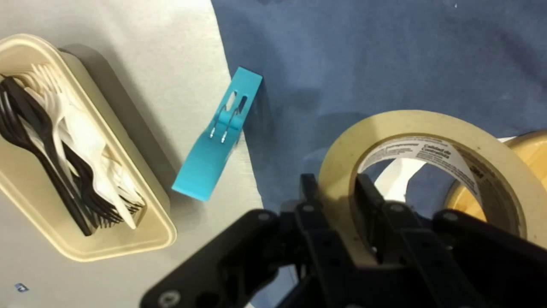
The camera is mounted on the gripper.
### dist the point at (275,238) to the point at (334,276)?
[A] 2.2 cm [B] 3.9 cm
[B] 3.9 cm

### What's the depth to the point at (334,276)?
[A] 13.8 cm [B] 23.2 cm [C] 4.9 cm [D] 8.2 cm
[D] 8.2 cm

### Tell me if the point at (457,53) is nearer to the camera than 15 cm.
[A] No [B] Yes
[A] No

